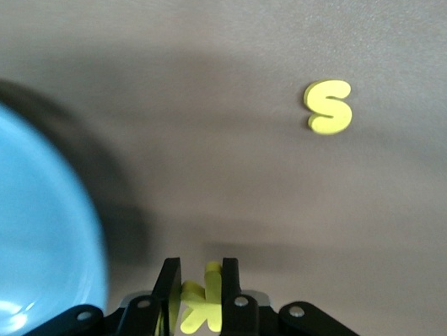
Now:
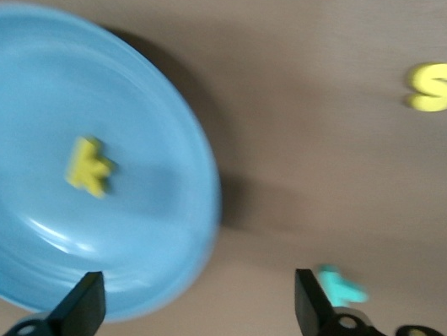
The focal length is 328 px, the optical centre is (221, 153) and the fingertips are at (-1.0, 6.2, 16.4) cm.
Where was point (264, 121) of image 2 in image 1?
[151, 153]
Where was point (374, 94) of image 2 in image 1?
[268, 119]
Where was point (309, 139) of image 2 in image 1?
[205, 171]
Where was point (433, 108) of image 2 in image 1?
[331, 129]
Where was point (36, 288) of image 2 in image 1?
out of view
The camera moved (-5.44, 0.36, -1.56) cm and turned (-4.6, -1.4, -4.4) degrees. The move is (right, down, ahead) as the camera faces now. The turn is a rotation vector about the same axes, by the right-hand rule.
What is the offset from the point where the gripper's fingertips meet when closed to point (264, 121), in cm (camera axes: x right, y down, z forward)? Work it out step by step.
Same point in image 1: (151, 153)
Lens distortion: small
Corrected for the turn = (151, 153) rotated by (4.6, 1.4, 4.4) degrees = (160, 122)
Disparity in x = 160 − 264 = -104 px
Pixels from centre = 160 − 221 = -61 px
Depth = (focal length × move right − pixels from centre × move ahead) ÷ disparity = (328 × (-5.44) − (-61) × (-1.56)) ÷ (-104) = (-1784.32 − 95.16) ÷ (-104) = -1879.48 ÷ (-104) = 18.1 cm
Right of the camera = (x − centre x) × depth ÷ focal length = (264 − 221) × 18.1 ÷ 328 = 2.4 cm
Down from the camera = (y − centre y) × depth ÷ focal length = (121 − 153) × 18.1 ÷ 328 = -1.8 cm
From the fingertips = (right, down, depth) − fingertips = (2.4, -1.8, 18.1) − (-1.0, 6.2, 16.4) = (3.4, -8.0, 1.7) cm
Between the fingers? no
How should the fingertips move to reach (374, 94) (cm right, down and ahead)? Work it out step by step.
Same point in image 1: (268, 119)
Lens distortion: small
Corrected for the turn = (268, 119) rotated by (4.6, 1.4, 4.4) degrees = (280, 96)
Disparity in x = 280 − 374 = -94 px
Pixels from centre = 280 − 221 = 59 px
Depth = (focal length × move right − pixels from centre × move ahead) ÷ disparity = (328 × (-5.44) − 59 × (-1.56)) ÷ (-94) = (-1784.32 − (-92.04)) ÷ (-94) = -1692.28 ÷ (-94) = 18.0 cm
Right of the camera = (x − centre x) × depth ÷ focal length = (374 − 221) × 18.0 ÷ 328 = 8.4 cm
Down from the camera = (y − centre y) × depth ÷ focal length = (94 − 153) × 18.0 ÷ 328 = -3.2 cm
From the fingertips = (right, down, depth) − fingertips = (8.4, -3.2, 18.0) − (-1.0, 6.2, 16.4) = (9.4, -9.4, 1.6) cm
Between the fingers? no
